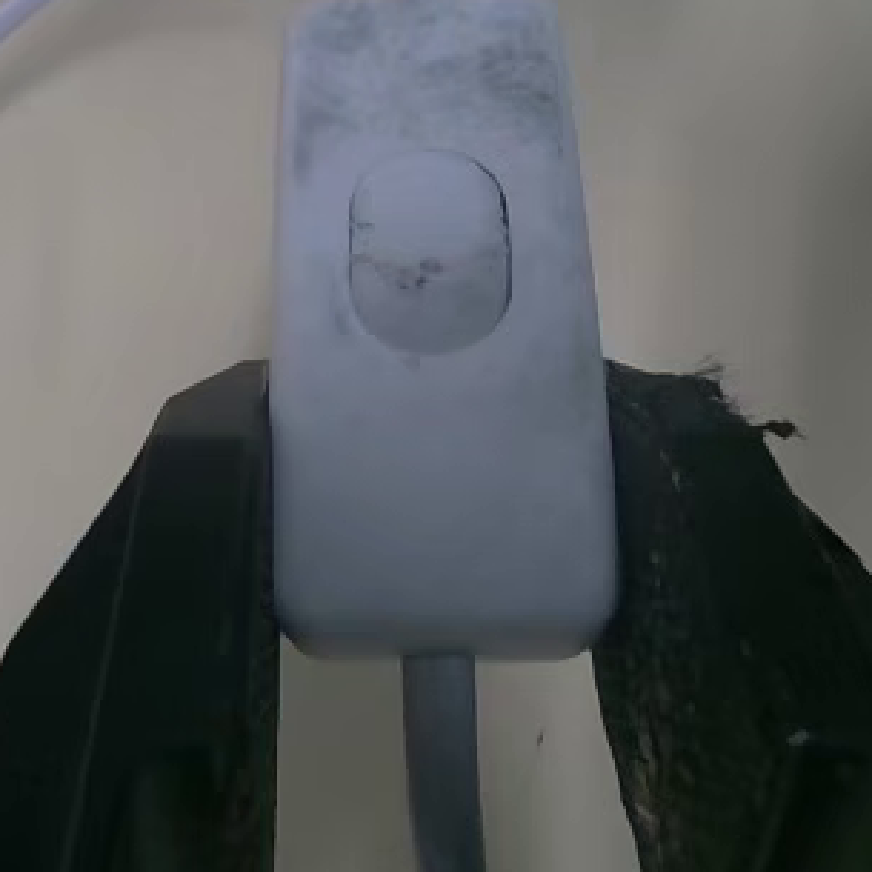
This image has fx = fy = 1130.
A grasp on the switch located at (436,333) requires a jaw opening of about 12 mm.
